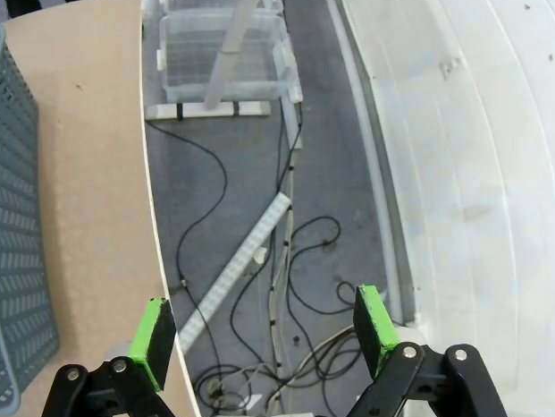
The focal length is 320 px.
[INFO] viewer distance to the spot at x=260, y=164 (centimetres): 129
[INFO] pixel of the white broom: not found
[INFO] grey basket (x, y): x=12, y=217
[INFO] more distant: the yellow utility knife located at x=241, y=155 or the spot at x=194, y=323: not found
